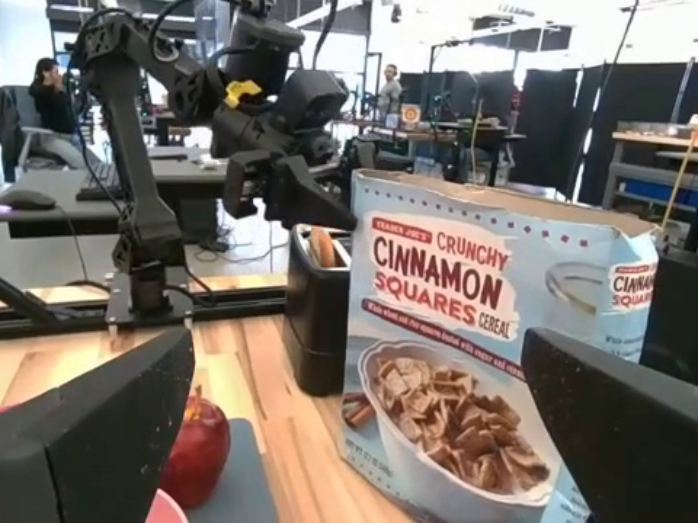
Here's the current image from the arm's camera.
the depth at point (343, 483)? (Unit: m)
0.44 m

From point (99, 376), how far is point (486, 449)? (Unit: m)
0.34 m

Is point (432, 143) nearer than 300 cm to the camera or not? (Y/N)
N

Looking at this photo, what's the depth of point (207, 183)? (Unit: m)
1.18 m

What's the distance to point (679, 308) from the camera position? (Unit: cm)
208 cm

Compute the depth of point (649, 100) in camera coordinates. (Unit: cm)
445 cm

